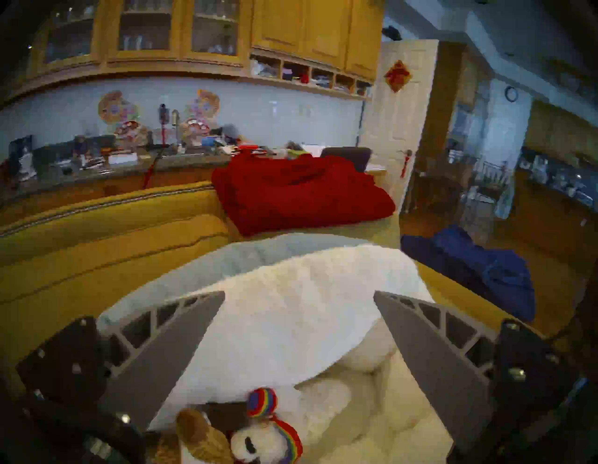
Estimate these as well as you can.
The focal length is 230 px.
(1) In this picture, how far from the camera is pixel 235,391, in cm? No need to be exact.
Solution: 20 centimeters
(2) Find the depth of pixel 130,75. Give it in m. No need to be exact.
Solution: 1.12 meters
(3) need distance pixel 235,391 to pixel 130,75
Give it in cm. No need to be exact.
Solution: 173 centimeters
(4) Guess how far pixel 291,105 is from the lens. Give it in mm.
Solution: 1997 millimeters
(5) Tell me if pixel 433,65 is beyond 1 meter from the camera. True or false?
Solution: true
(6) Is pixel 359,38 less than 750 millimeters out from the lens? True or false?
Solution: false
